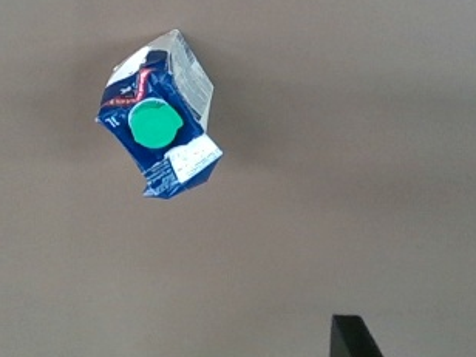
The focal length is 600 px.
Prompt: To pick up the green cap, how wide is it across (meters)?
Response: 0.033 meters.

